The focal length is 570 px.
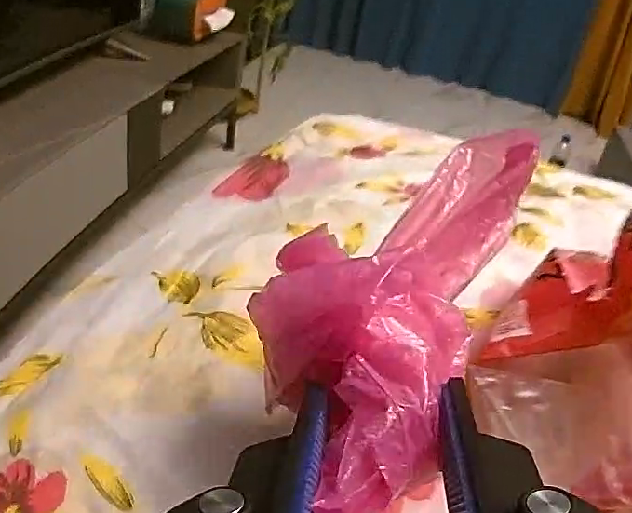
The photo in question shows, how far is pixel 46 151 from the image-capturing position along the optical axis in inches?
36.34

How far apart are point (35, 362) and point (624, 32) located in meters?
2.923

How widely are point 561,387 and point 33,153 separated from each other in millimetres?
985

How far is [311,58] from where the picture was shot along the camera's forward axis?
2.742 m

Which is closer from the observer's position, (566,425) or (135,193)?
(566,425)

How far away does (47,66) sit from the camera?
120.1 cm

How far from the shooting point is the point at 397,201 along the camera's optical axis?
0.305m

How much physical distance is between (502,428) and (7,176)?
92.1cm

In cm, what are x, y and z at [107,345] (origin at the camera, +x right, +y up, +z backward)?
(-8.1, -3.4, -20.6)

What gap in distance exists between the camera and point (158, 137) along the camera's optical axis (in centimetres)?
128.4

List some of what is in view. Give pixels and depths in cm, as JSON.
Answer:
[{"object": "flowered cloth", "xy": [112, 337], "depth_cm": 21.0}, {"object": "crumpled pink plastic bag", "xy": [382, 337], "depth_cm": 11.1}]

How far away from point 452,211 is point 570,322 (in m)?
0.050

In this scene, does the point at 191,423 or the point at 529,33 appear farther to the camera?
the point at 529,33

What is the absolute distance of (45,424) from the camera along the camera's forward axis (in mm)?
171

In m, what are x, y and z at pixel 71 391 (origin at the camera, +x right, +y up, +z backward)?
(-0.089, -0.047, -0.185)

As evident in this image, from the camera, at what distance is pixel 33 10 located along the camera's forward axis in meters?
0.996

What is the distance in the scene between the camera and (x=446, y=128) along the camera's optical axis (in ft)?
7.389

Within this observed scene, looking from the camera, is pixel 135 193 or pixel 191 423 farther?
pixel 135 193
